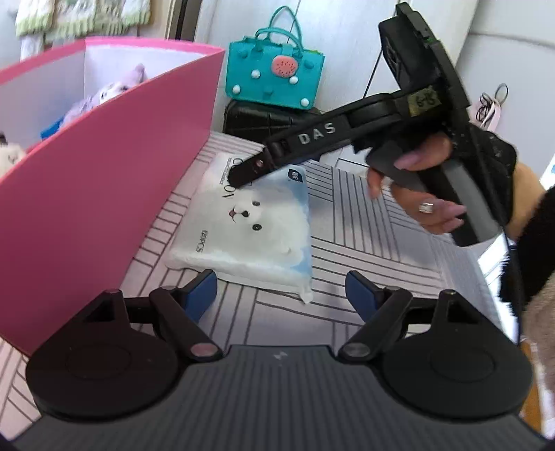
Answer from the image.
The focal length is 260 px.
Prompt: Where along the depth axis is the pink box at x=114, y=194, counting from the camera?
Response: approximately 112 mm

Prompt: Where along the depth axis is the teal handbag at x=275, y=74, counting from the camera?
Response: approximately 698 mm

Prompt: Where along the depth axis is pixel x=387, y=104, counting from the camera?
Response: approximately 130 mm

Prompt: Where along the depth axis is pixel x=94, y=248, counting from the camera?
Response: approximately 103 mm

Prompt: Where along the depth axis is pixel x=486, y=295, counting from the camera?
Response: approximately 225 mm

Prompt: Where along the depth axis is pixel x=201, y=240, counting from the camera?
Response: approximately 163 mm

